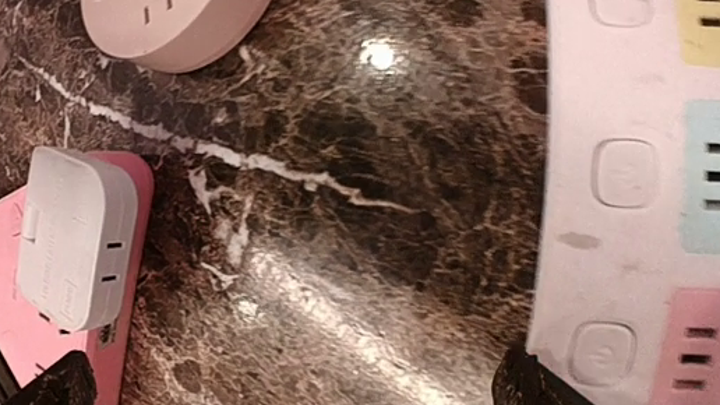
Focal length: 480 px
1. To guide a person at the camera from the white plug adapter @ (80, 212) to the white power strip @ (642, 320), do I say go right or left?
(A) left
(B) right
(B)
2. In pixel coordinates, is x of the white plug adapter @ (80, 212) minus x of the white power strip @ (642, 320) positive or negative?
(A) positive
(B) negative
(B)
